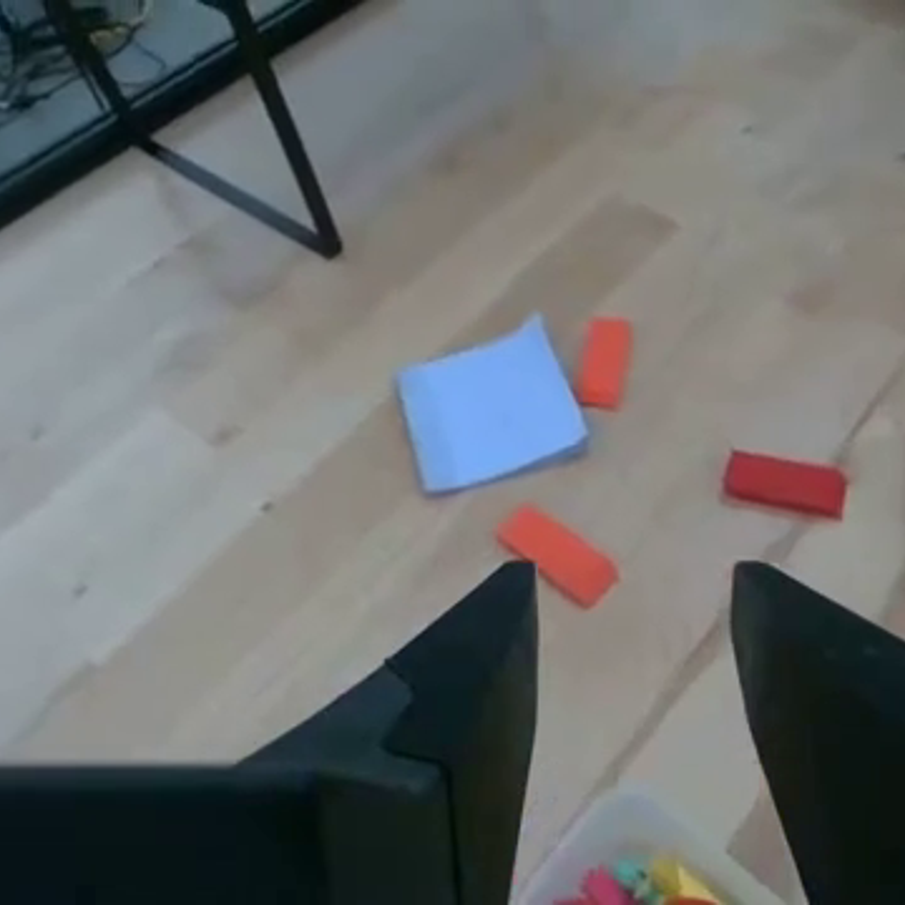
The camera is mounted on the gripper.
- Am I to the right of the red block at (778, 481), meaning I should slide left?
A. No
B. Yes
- A
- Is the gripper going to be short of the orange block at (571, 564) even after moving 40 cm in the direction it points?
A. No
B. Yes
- A
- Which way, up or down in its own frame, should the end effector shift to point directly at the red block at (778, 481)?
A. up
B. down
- B
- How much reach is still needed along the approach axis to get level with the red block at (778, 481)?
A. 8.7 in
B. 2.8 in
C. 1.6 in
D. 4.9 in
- A
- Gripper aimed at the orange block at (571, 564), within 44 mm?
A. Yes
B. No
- B
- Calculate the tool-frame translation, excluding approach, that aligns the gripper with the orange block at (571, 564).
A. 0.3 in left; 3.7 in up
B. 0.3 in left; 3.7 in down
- B
